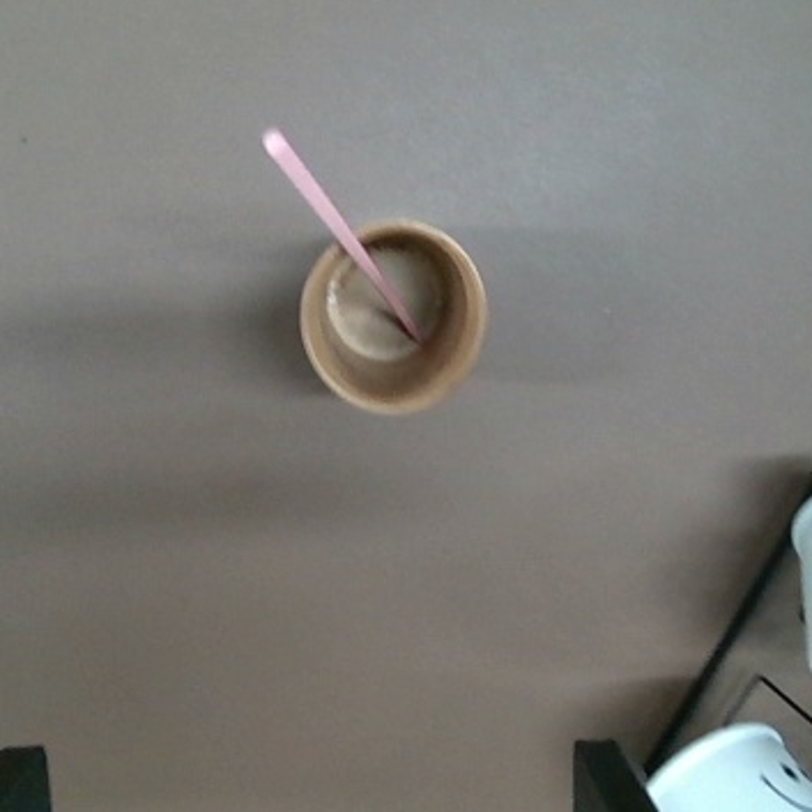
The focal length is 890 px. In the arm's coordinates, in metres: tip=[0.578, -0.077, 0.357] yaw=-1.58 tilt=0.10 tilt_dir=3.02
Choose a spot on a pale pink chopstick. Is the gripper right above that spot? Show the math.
Pale pink chopstick: at (350, 244)
Spot straight below the gripper: (355, 402)
Error right in the image ≈ 0.002 m
Error up in the image ≈ 0.090 m
Image right, in the arm's axes = (cos(yaw), sin(yaw)) = (cos(-1.58), sin(-1.58)) = (-0.009, -1.000)
Image up, in the arm's axes = (-sin(yaw), cos(yaw)) = (1.000, -0.009)
Move = error right × image right + error up × image up = 0.002 × (-0.009, -1.000) + 0.090 × (1.000, -0.009) = (0.090, -0.003) m
New position = tip + move = (0.578, -0.077) + (0.090, -0.003) = (0.668, -0.080) m
Distance to move = √(0.090² + (-0.003)²) = 0.090 m
Lined up (within 0.02 m)? 0.090 ≥ 0.02, so no
